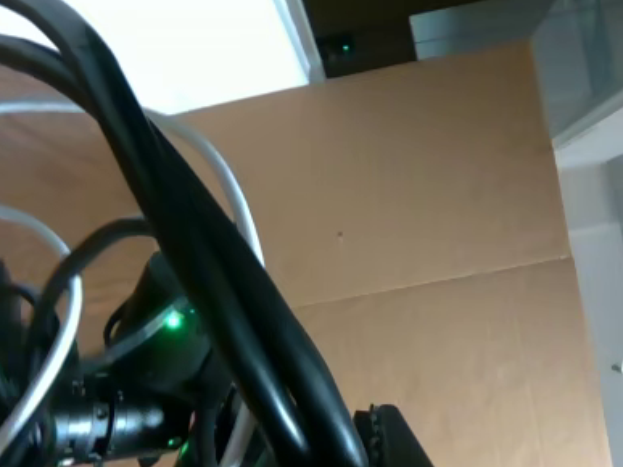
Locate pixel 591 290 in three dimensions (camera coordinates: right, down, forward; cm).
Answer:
(184.9, 37.7, 331.1)

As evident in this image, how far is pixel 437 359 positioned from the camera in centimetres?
95.7

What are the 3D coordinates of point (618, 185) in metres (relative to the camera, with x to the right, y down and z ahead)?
(1.992, -0.308, 3.252)

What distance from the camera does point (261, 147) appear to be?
1014mm

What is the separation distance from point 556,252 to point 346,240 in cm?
38.3

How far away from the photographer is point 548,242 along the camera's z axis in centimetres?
92.2

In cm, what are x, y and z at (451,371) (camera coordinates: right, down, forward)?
(26.2, 25.7, 95.3)

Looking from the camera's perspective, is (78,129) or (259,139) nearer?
(78,129)

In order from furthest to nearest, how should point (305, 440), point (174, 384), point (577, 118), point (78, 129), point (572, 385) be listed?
point (577, 118) → point (572, 385) → point (78, 129) → point (174, 384) → point (305, 440)

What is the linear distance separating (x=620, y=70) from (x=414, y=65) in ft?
8.943

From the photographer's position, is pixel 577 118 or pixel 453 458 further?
pixel 577 118

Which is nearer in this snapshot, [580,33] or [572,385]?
[572,385]

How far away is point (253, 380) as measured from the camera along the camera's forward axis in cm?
6.9

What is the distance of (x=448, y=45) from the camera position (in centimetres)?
99.8

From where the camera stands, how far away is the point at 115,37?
71.4cm

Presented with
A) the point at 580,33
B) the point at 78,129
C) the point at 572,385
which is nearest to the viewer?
the point at 78,129

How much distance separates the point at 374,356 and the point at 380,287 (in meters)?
0.132

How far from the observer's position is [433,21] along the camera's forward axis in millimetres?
1003

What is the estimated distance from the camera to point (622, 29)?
3.020 metres

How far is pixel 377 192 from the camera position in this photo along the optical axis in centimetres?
97.7

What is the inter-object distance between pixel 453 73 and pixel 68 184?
0.677 metres

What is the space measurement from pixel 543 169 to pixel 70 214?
785 millimetres

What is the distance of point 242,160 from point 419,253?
38.1 cm
